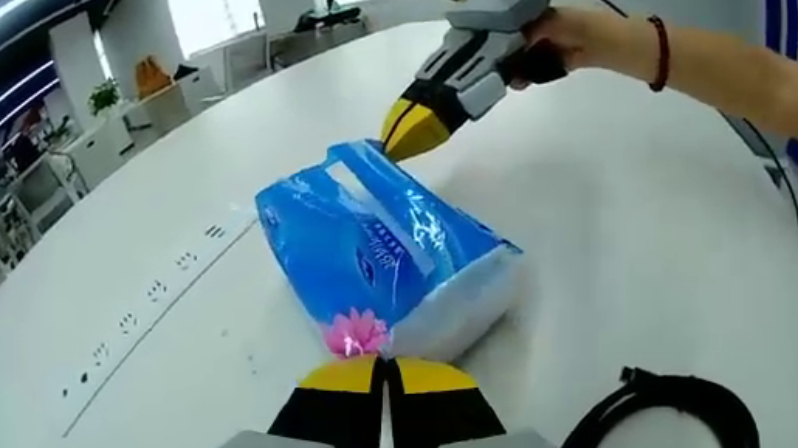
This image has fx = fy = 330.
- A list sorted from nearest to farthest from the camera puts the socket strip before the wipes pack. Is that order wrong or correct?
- Wrong
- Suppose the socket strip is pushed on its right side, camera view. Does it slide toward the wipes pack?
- No
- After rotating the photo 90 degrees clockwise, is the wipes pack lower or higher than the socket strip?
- Lower
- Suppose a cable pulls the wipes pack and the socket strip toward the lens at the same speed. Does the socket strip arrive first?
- No
